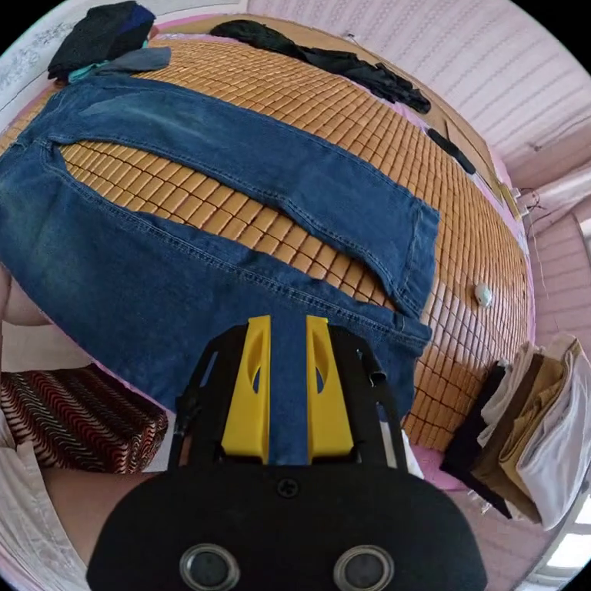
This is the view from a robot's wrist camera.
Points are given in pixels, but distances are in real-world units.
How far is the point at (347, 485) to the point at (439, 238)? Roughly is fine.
45 centimeters

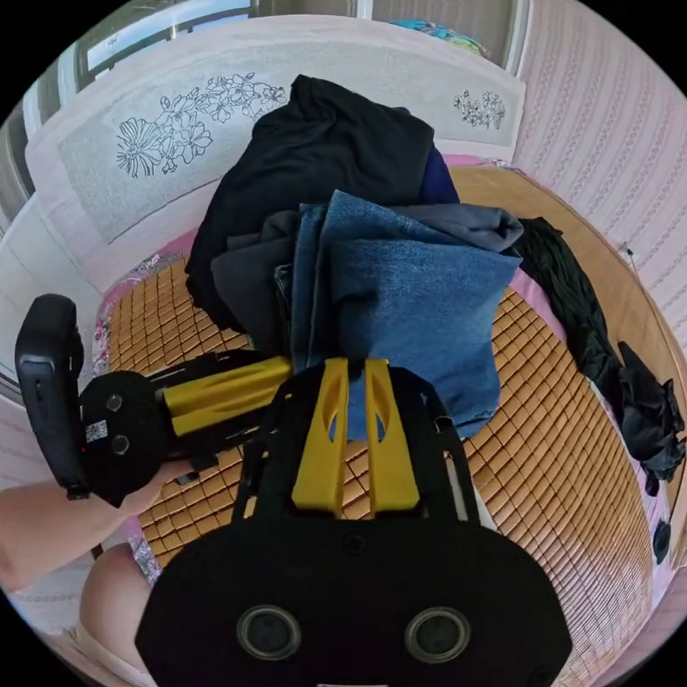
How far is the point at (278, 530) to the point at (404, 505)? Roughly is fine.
3 centimeters

